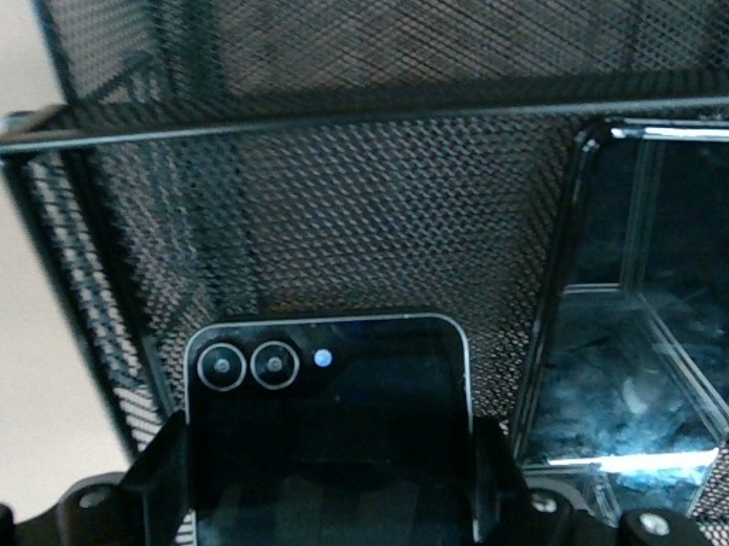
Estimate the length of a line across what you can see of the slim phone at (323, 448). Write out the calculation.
Real size ≈ 7.2 cm
Opposite edges: (193, 455), (471, 442)
Apparent size = sqrt((471 - 193)^2 + (455 - 442)^2) = 278 px
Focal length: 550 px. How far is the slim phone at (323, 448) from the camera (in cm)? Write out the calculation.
Depth = focal length * real size / apparent size = 550 * 7.2 / 278 = 14.2 cm
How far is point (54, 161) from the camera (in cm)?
12.4
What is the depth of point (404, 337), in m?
0.145
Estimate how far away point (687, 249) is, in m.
0.147
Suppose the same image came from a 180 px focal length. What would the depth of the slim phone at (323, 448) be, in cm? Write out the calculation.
Depth = focal length * real size / apparent size = 180 * 7.2 / 278 = 4.7 cm
